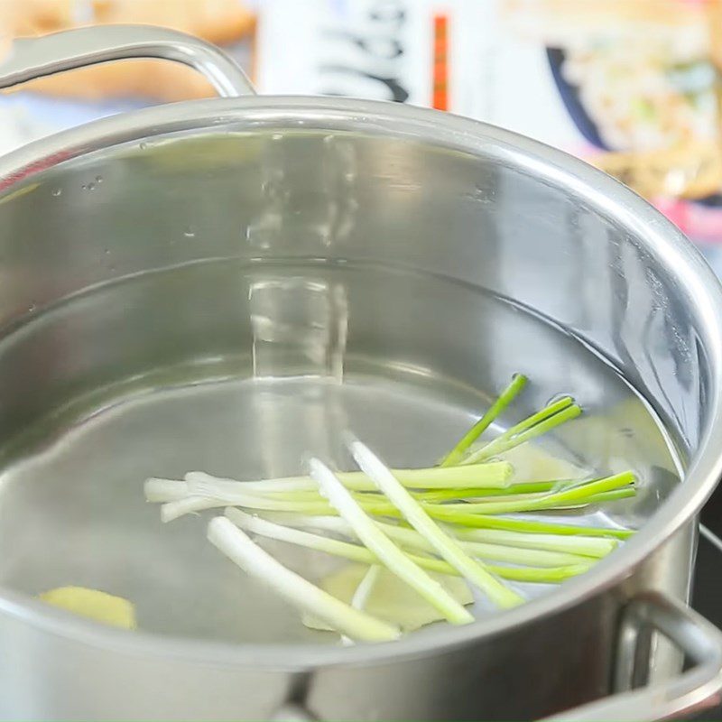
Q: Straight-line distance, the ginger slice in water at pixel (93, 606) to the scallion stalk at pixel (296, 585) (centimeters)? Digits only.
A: 5.6
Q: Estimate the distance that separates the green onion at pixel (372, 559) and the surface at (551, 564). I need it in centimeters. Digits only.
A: 5.0
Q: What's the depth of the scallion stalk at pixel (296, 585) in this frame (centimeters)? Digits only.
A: 49.4
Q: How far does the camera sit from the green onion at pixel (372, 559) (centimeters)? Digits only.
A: 50.4
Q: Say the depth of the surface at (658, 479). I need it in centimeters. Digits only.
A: 52.2
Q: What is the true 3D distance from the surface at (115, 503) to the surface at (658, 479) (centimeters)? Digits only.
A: 16.0
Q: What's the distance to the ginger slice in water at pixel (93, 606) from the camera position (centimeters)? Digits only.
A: 49.7
